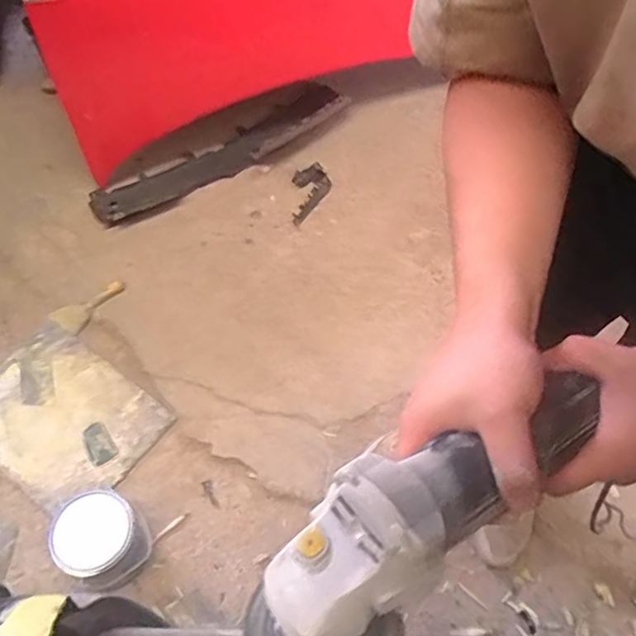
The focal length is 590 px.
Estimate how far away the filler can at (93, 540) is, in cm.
116.4
